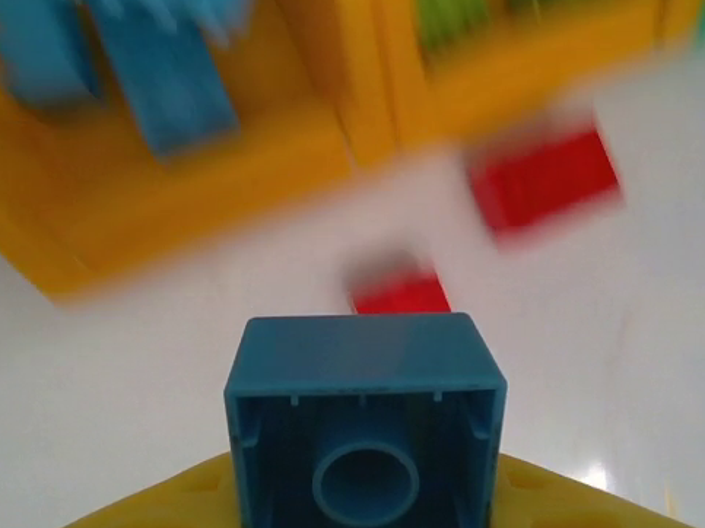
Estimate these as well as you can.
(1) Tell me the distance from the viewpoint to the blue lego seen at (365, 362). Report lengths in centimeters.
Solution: 6.8 cm
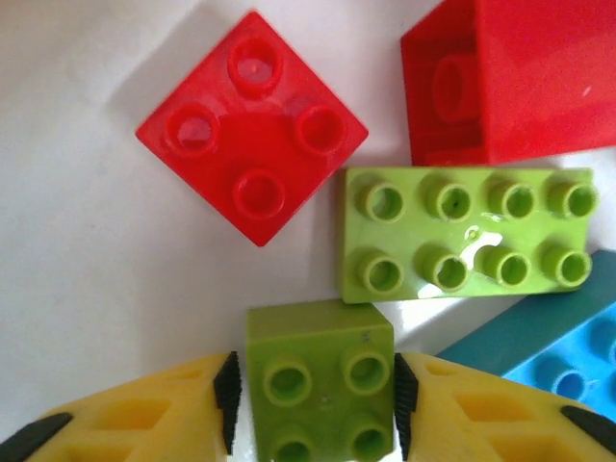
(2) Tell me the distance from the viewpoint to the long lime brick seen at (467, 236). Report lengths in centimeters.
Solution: 9.1 cm
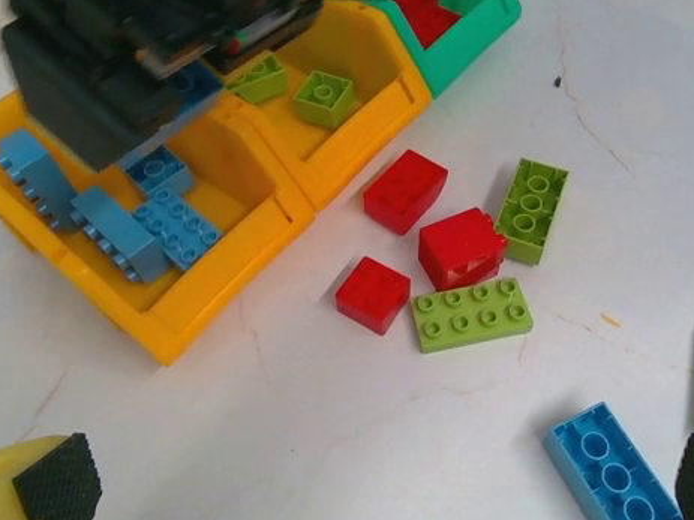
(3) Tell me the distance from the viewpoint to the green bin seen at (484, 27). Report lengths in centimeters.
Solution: 42.4 cm
